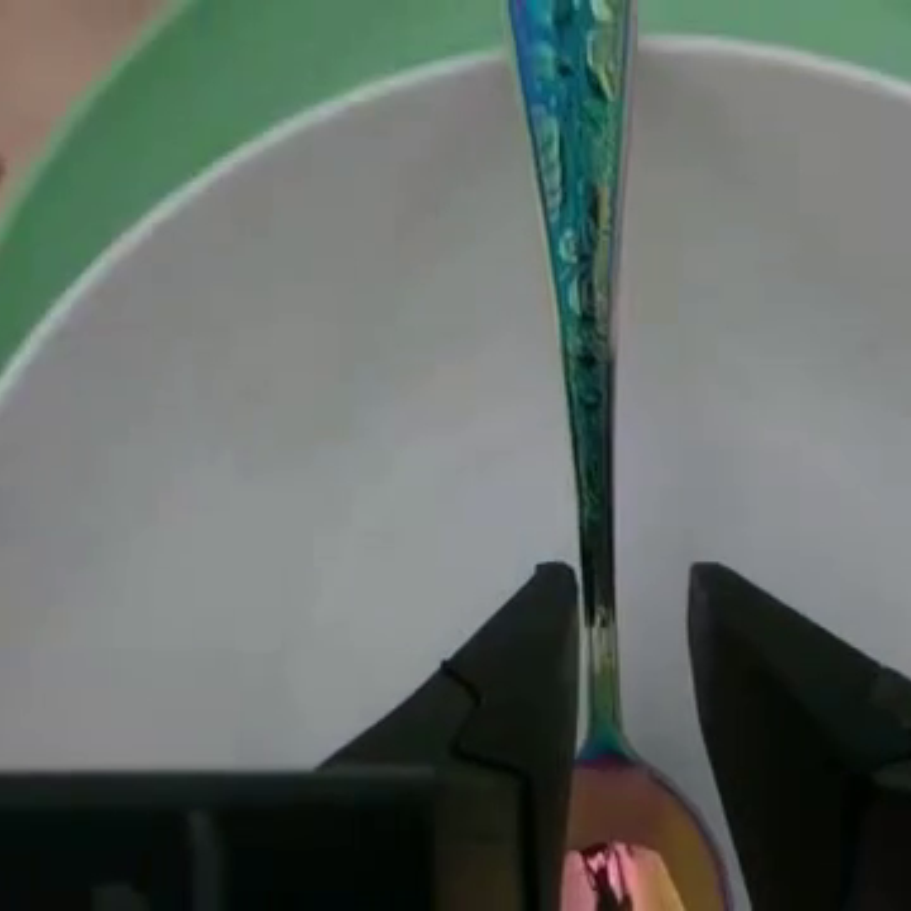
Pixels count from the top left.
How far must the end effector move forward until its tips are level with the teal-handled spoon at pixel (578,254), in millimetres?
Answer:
11 mm.
